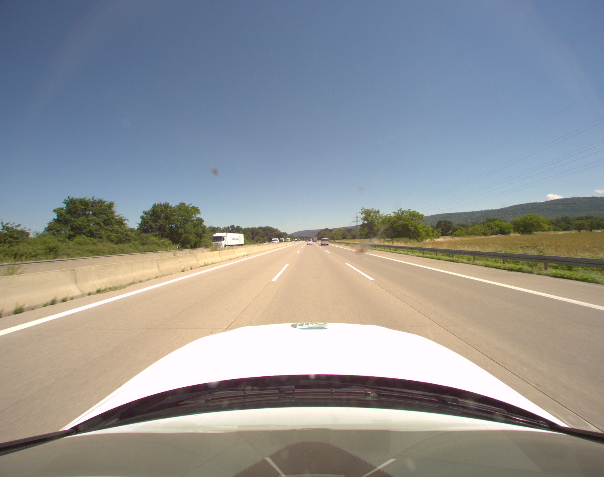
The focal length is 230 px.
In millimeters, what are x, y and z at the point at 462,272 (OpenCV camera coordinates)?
(6714, 1502, 9732)

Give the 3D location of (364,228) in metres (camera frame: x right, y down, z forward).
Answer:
(19.72, -2.86, 76.09)

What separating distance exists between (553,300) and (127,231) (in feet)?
183

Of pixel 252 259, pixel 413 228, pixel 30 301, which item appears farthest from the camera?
pixel 413 228

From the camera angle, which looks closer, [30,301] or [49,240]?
[30,301]

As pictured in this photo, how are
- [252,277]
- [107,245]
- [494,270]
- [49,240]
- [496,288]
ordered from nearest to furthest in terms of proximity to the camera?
[496,288] → [252,277] → [494,270] → [49,240] → [107,245]

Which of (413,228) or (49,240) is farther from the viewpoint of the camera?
(413,228)

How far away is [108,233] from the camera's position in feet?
131

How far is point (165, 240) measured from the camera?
52.1 m

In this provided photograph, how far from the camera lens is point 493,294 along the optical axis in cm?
599

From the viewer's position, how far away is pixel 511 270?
10142mm

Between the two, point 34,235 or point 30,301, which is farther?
point 34,235

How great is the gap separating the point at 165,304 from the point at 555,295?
9.77 m

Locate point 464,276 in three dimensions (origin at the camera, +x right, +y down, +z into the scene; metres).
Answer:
(6.11, 1.51, 8.73)

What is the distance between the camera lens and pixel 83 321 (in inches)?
176

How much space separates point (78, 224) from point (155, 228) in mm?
17072

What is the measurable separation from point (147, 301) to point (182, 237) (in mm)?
55818

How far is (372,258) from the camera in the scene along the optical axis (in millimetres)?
17738

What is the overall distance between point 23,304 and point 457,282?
11.7 meters

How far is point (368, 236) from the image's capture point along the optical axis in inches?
2870

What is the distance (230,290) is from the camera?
6937mm

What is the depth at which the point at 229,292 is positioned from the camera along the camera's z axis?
666 centimetres

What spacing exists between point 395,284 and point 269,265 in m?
8.24
